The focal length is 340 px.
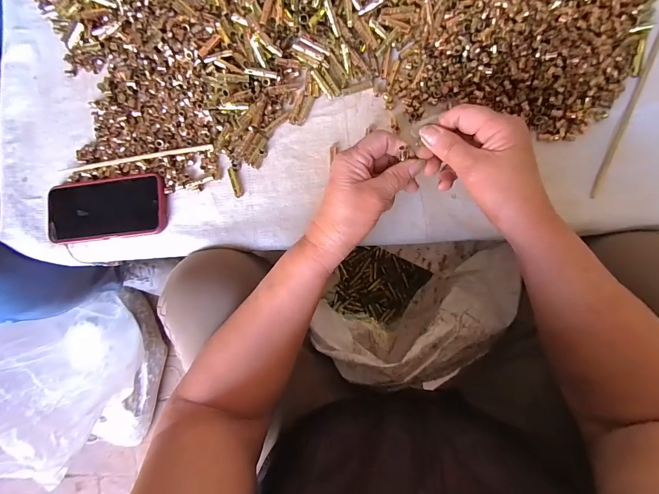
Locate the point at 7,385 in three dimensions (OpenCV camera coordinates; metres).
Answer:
(-0.478, 0.206, 0.507)

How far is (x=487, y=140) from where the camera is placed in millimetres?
286

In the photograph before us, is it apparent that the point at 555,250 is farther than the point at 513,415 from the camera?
No

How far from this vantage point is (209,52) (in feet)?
1.384

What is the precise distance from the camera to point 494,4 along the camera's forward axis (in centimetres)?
36.1

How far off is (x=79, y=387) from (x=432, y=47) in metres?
0.751

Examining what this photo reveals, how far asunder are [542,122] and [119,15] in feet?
1.792

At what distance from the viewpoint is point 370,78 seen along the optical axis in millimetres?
421

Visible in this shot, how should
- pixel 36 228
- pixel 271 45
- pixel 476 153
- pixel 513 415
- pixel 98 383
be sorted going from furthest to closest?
pixel 98 383 → pixel 36 228 → pixel 271 45 → pixel 513 415 → pixel 476 153

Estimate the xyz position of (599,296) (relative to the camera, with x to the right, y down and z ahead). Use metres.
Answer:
(0.215, 0.039, 0.272)

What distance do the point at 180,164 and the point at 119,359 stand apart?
54.7 centimetres

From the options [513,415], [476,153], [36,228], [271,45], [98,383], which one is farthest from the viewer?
[98,383]

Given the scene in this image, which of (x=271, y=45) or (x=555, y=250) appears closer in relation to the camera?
(x=555, y=250)

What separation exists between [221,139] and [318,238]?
8.43 inches

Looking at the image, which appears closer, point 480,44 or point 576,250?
point 576,250

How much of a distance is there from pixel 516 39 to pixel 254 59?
29.2cm

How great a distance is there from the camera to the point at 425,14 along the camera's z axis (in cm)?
40.1

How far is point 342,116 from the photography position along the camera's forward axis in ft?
1.397

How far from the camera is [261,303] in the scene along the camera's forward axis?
334 mm

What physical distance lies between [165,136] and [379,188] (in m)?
0.304

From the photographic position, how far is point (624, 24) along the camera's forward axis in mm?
354

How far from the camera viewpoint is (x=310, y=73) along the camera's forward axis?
0.418 metres

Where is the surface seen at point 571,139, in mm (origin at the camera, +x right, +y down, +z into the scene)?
(274, -121, 386)
